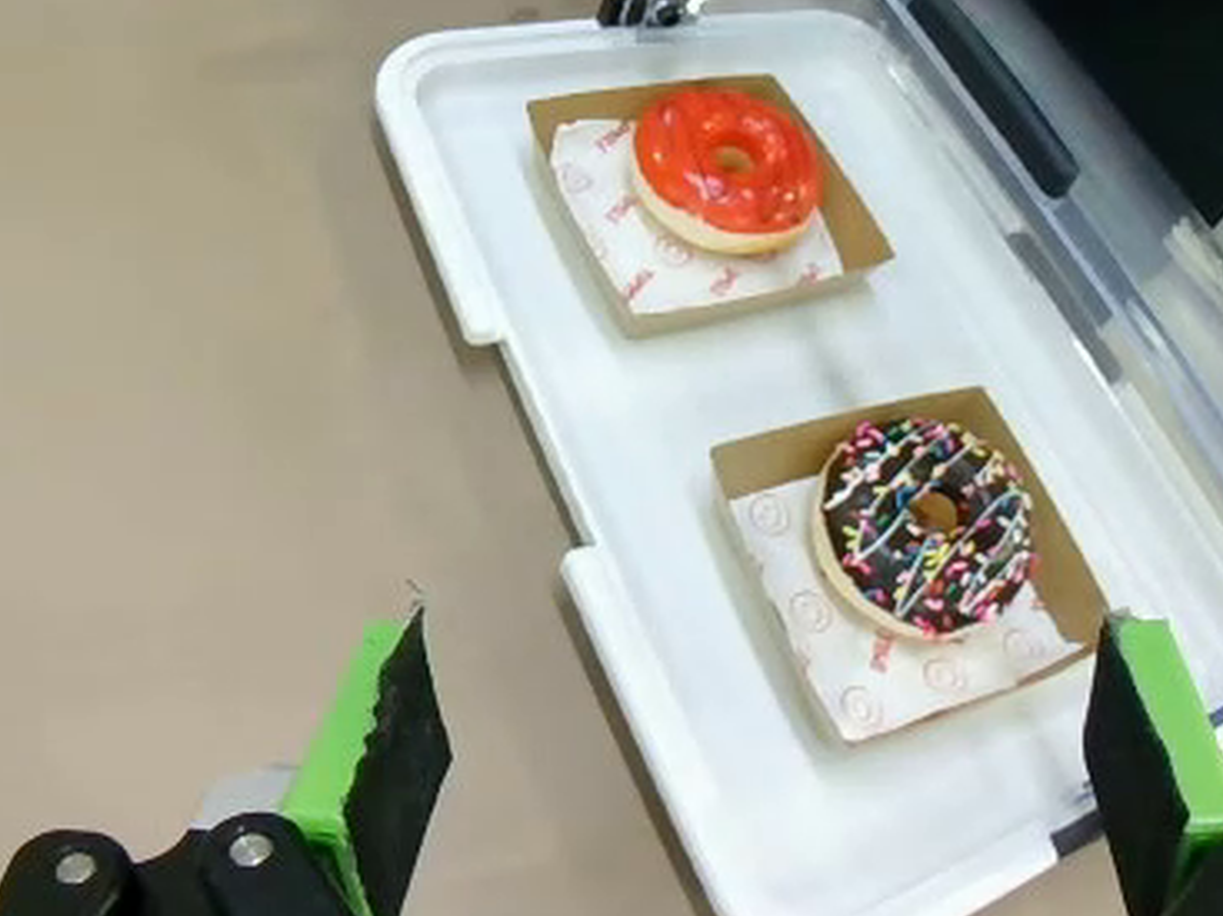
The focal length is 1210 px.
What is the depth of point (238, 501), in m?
0.430
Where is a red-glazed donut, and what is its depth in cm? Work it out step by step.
Position in the image: (724, 168)
Edges: (634, 169), (818, 169)
Size in pixels = 818 - 634 = 184 px
Real size: about 8.9 cm
Depth = focal length * real size / size in pixels = 1210 * 8.9 / 184 = 58.5 cm
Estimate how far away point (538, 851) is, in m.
0.388
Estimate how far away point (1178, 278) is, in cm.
37.0
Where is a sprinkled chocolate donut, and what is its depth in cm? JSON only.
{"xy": [924, 511], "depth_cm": 47.9}
